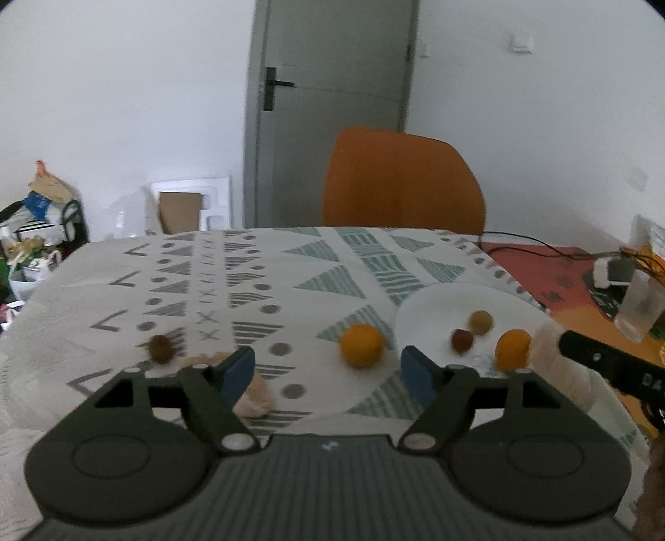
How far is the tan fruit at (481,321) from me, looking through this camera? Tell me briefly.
Approximately 29.9 cm.
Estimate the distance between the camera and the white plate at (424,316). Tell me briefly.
Roughly 29.3 cm.
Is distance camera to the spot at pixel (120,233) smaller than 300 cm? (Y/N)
Y.
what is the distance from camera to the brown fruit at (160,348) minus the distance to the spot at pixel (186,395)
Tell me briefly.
15.7 cm.
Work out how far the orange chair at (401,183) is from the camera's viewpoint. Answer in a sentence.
The depth is 80.0 cm.
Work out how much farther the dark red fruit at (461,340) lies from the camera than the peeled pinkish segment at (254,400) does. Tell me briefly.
Roughly 6.6 cm.
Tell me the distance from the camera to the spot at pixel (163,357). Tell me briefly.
Depth: 23.5 cm.
